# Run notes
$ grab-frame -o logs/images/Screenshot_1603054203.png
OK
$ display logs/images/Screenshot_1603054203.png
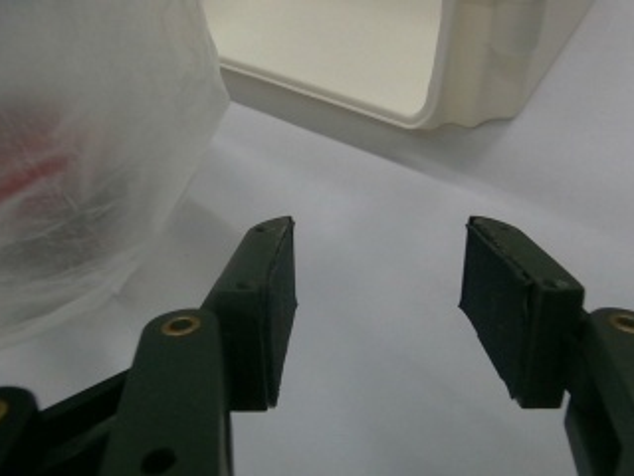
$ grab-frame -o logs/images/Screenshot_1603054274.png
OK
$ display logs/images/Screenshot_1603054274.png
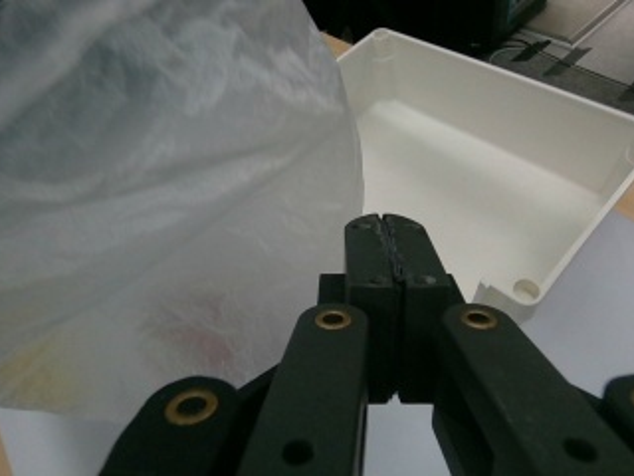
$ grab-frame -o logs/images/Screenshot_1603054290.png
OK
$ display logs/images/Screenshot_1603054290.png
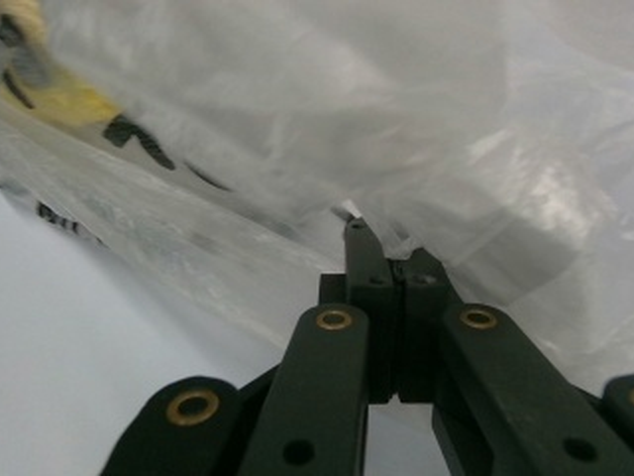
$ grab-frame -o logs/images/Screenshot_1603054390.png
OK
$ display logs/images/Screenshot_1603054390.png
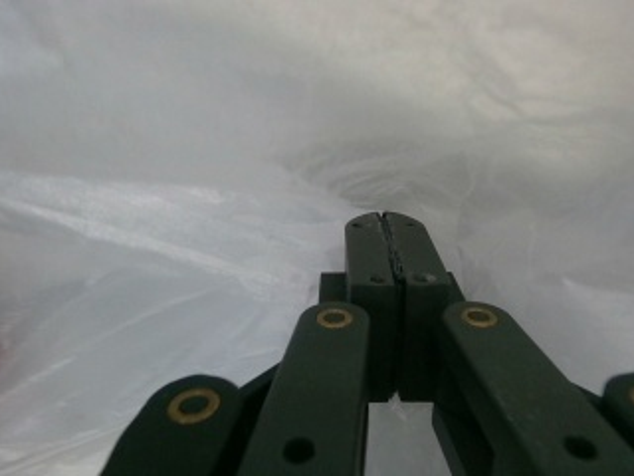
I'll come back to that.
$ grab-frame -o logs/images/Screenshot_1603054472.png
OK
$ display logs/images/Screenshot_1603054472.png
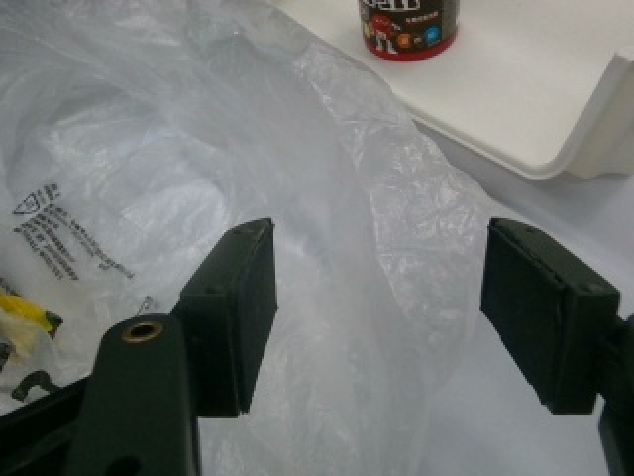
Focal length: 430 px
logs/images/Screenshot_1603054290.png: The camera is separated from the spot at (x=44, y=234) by 19 cm.
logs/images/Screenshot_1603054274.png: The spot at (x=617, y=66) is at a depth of 146 cm.
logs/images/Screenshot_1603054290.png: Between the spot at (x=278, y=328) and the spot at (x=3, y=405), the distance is 11 cm.
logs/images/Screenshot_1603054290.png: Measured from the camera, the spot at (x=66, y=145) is 16 cm away.
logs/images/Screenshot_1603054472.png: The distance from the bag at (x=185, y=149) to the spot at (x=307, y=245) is 11 cm.
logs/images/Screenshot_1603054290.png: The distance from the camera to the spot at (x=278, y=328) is 12 cm.
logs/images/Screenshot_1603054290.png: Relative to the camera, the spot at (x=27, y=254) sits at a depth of 18 cm.
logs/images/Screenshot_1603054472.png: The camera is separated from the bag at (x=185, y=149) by 27 cm.
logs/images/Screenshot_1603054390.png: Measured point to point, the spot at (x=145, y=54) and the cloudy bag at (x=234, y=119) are 4 cm apart.
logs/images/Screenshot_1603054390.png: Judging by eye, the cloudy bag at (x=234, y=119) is 15 cm from the camera.
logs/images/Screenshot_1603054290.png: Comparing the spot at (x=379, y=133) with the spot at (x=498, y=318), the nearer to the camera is the spot at (x=498, y=318).
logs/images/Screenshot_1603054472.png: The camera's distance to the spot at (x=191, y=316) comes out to 7 cm.
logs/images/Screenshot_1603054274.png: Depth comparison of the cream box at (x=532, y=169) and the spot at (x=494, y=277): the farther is the cream box at (x=532, y=169).
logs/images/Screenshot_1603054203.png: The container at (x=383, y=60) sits 27 cm from the camera.
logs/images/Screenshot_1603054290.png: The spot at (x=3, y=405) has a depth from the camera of 16 cm.
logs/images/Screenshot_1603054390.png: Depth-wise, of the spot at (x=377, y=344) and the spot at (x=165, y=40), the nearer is the spot at (x=377, y=344).
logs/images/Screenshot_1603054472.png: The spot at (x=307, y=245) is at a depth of 23 cm.
